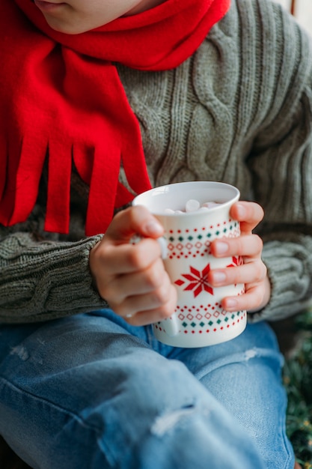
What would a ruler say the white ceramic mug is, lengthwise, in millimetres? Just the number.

123

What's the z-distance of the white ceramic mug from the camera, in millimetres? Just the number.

635

